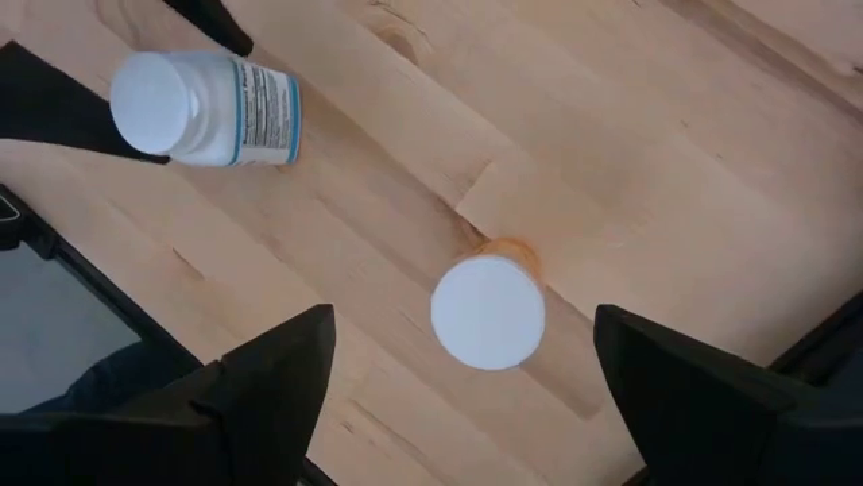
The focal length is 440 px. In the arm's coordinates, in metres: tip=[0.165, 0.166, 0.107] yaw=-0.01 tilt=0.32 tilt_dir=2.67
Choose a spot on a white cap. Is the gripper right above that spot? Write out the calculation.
White cap: at (488, 311)
Where the gripper would land: (502, 262)
Offset right in the image ≈ -0.004 m
Offset up in the image ≈ -0.019 m
Image right, in the arm's axes = (cos(yaw), sin(yaw)) = (cos(-0.01), sin(-0.01)) = (1.000, -0.010)
Image up, in the arm's axes = (-sin(yaw), cos(yaw)) = (0.010, 1.000)
Move = offset right · image right + offset up · image up = -0.004 · (1.000, -0.010) + (-0.019) · (0.010, 1.000) = (-0.004, -0.019) m
Goal = tip + move = (0.165, 0.166) + (-0.004, -0.019) = (0.161, 0.147) m
Length of the move = √((-0.004)² + (-0.019)²) = 0.019 m
Lined up (within 0.02 m)? 0.019 < 0.02, so yes
